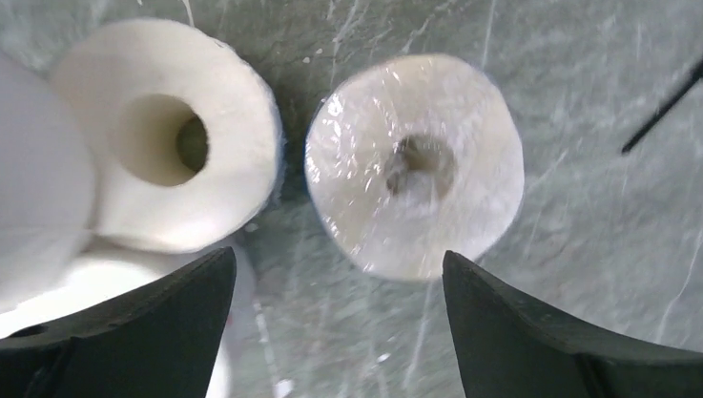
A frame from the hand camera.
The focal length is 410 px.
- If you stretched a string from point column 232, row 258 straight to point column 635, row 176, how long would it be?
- Roughly 13.1 inches.
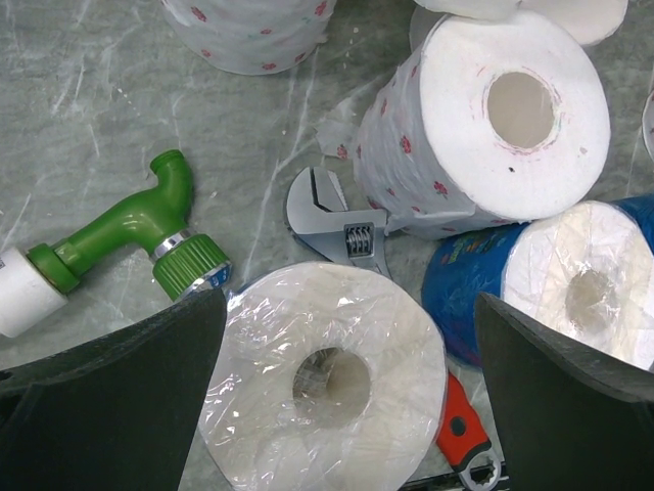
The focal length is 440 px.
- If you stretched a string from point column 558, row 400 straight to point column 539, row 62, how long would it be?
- Roughly 7.5 inches.
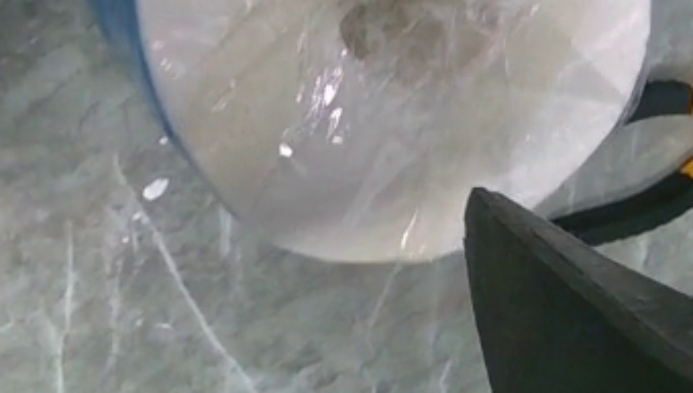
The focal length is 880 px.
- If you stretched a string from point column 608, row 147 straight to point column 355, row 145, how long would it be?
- Roughly 7.2 inches.
